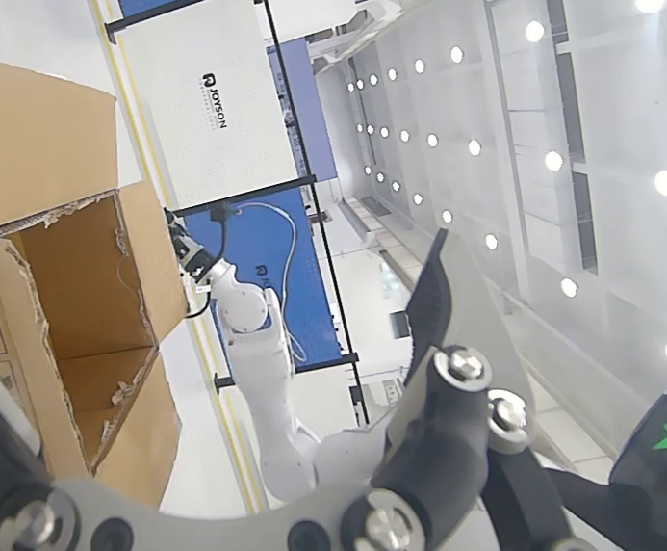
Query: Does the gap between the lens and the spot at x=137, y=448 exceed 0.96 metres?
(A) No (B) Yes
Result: A
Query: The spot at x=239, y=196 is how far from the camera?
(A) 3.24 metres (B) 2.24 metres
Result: A
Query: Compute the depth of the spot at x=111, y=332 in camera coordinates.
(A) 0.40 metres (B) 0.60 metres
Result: B
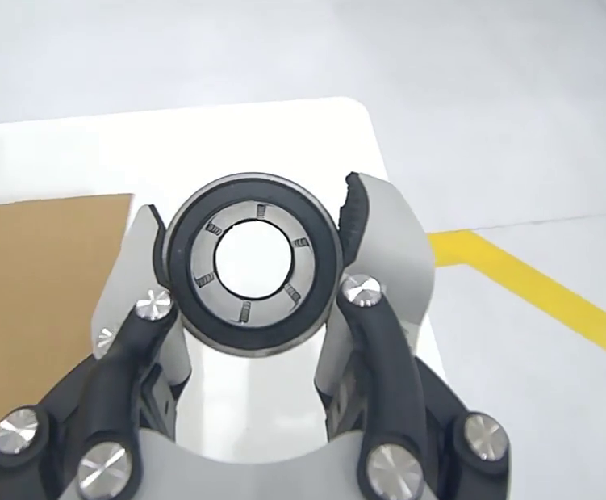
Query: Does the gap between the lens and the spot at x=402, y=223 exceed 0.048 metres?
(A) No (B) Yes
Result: B
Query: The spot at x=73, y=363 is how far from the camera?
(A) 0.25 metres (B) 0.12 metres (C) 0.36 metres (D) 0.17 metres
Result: D
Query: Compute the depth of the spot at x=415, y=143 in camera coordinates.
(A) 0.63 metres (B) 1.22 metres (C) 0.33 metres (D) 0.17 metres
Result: B
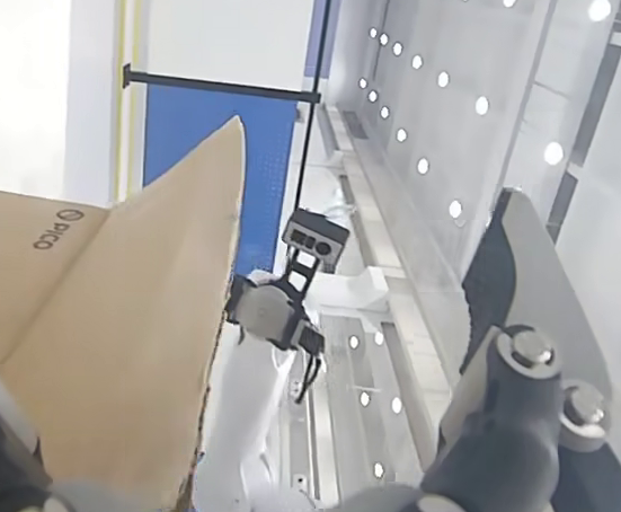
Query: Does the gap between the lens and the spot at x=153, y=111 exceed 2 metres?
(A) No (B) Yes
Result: B
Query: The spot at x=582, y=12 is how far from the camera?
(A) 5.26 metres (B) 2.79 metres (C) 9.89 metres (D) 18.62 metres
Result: A
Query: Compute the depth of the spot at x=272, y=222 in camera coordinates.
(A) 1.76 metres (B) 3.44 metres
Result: B
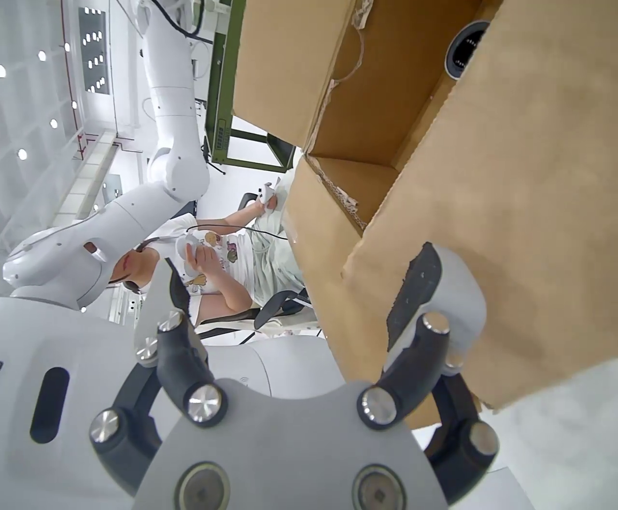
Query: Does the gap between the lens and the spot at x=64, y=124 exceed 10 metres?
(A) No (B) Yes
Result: A
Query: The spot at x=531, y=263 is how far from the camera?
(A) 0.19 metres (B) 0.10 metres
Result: B
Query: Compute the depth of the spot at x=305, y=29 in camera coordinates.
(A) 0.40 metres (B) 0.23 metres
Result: B
